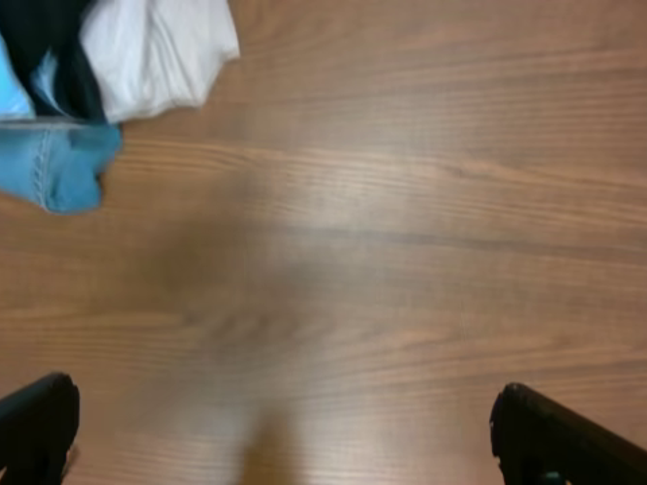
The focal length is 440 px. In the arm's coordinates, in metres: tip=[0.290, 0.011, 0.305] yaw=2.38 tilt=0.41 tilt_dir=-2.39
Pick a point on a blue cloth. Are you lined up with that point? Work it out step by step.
Blue cloth: pixel (42, 166)
Going straight down, the gripper lands at: (280, 264)
Offset right in the picture ≈ -0.199 m
Offset up in the picture ≈ 0.084 m
Picture right, in the arm's axes = (cos(yaw), sin(yaw)) = (cos(2.38), sin(2.38)) = (-0.724, 0.690)
Picture up, in the arm's axes = (-sin(yaw), cos(yaw)) = (-0.690, -0.724)
Move = offset right * picture right + offset up * picture up = -0.199 * (-0.724, 0.690) + 0.084 * (-0.690, -0.724) = (0.086, -0.198) m
Target = tip + move = (0.290, 0.011) + (0.086, -0.198) = (0.376, -0.187) m
Length of the move = sqrt(0.086^2 + (-0.198)^2) = 0.216 m
Lined up (within 0.02 m)? 0.216 >= 0.02, so no
